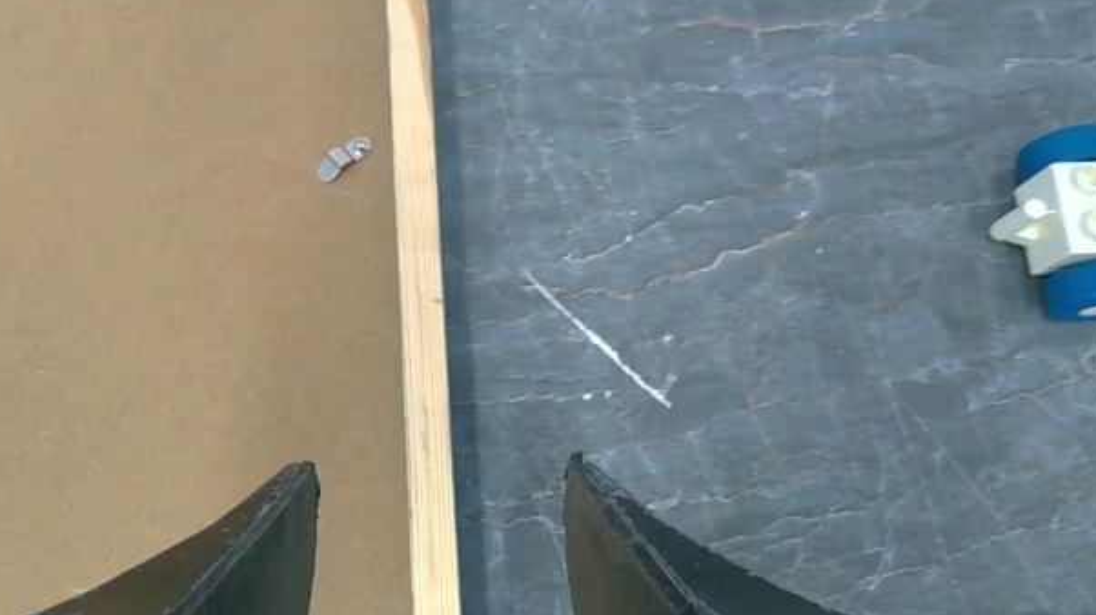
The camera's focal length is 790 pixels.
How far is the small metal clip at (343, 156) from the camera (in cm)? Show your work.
True size ≈ 2.3 cm
Edges: (317, 176), (366, 139)
Apparent size = √((366 - 317)² + (176 - 139)²) = 61 px
Depth = focal length × true size / apparent size = 790 × 2.3 / 61 = 29.8 cm
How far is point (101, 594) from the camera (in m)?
0.085
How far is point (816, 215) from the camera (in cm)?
28.1
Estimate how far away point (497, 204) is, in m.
0.286
